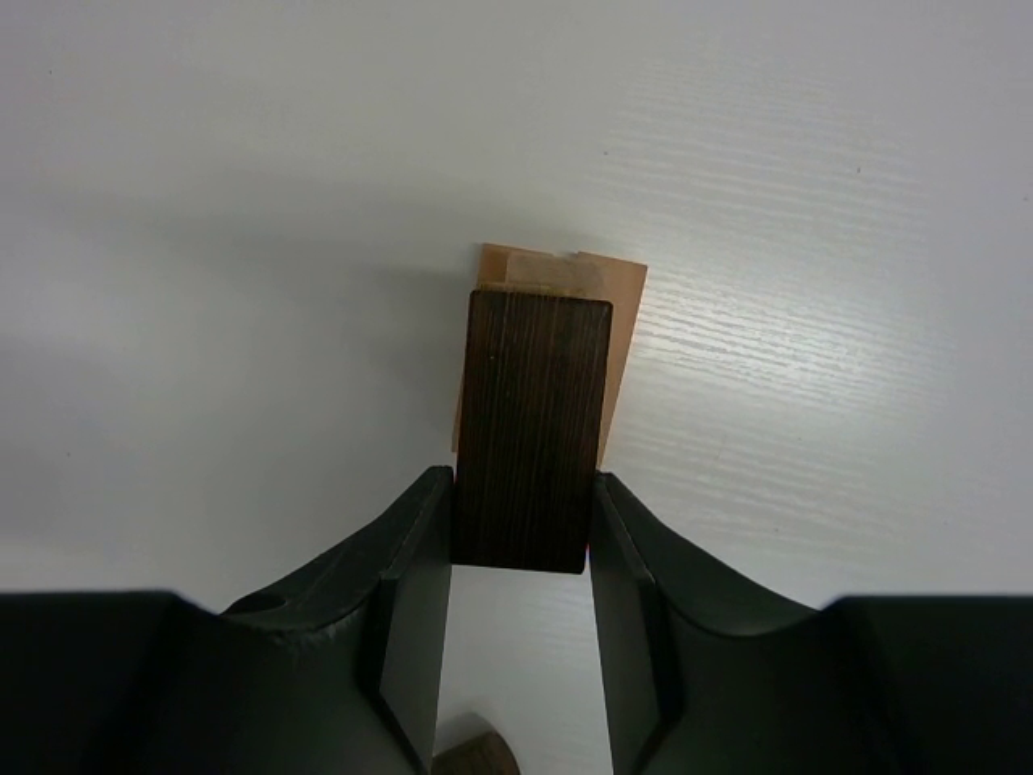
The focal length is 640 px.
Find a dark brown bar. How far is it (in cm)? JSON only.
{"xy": [536, 347], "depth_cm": 13.1}
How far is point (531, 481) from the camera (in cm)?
13.5
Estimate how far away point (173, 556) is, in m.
0.250
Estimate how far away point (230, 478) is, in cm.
24.5
